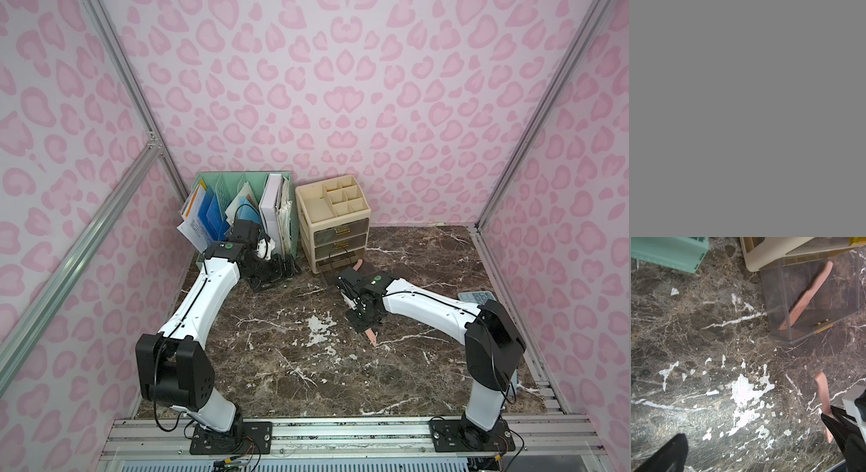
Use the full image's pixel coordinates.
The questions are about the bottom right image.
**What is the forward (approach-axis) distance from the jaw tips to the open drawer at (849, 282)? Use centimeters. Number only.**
37.8

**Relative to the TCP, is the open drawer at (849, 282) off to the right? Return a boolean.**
True

